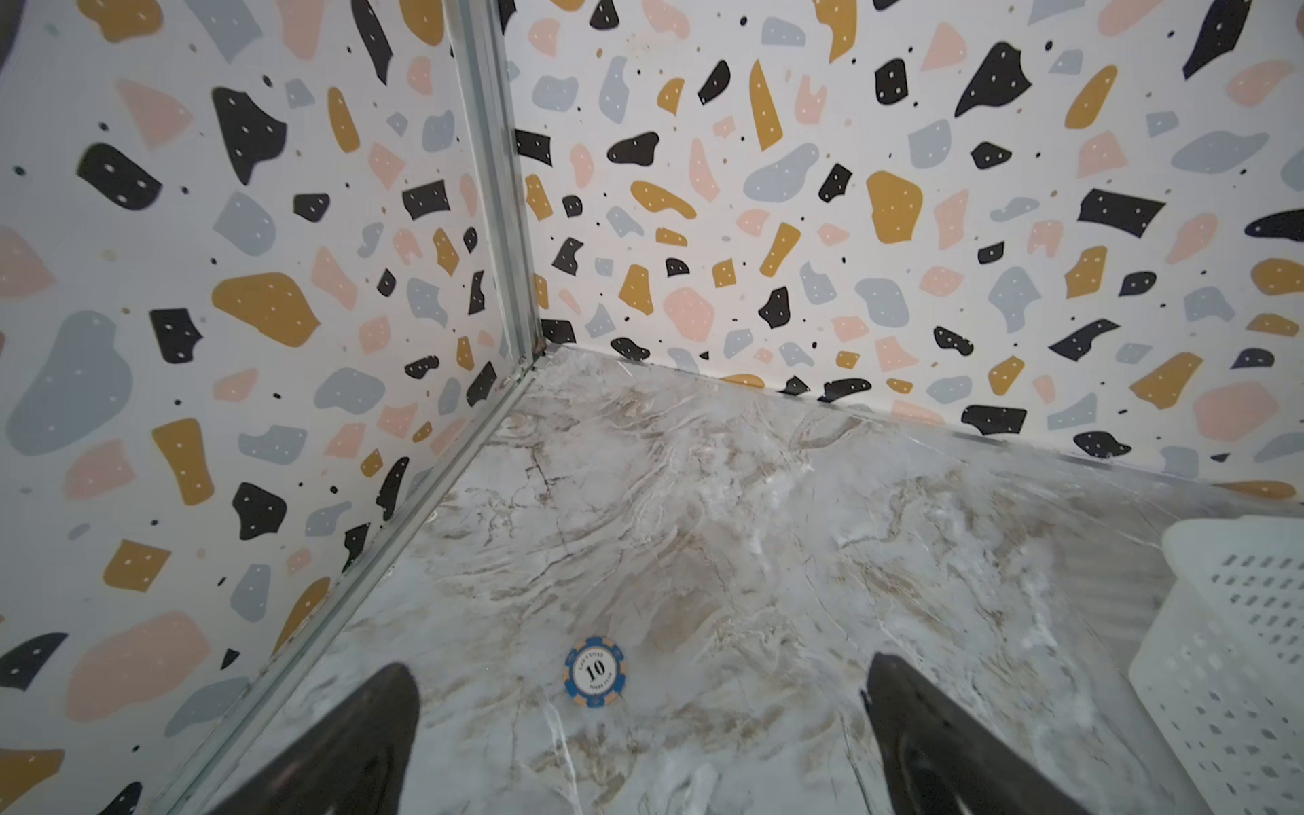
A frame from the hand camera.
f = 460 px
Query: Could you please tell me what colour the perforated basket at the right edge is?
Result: The basket is white.
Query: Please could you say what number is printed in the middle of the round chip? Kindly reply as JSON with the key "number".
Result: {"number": 10}
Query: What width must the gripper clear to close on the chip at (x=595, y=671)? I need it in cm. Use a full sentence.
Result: The physical width of the chip at (x=595, y=671) comes out to 3.8 cm.
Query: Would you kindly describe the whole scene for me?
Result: A marble-look surface sits in a corner between two upright panels covered in colourful, irregular shapes. A round poker chip lies on the surface between two dark, blurry gripper fingers, and part of a basket with holes is visible at the right.
